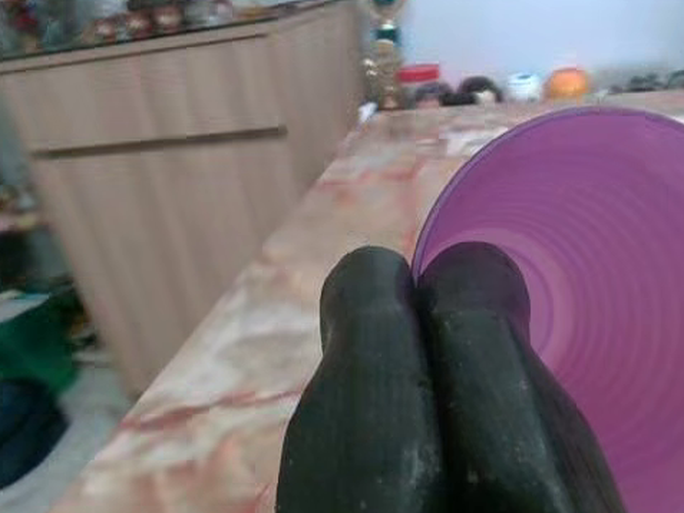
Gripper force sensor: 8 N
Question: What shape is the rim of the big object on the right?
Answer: Its rim is round, like a circle partly cut off by the edge of the photo.

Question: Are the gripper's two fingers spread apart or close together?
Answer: Close together

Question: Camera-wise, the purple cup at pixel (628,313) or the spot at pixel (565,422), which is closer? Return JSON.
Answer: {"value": "spot at pixel (565,422)"}

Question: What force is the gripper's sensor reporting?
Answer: 8 N

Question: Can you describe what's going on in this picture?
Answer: Two dark gripper fingers are at the edge of a purple cup above a marbled, pinkish-beige surface. A light wood-look cabinet stands on the left with small objects on top, and more small, blurry items line the back near a pale wall.

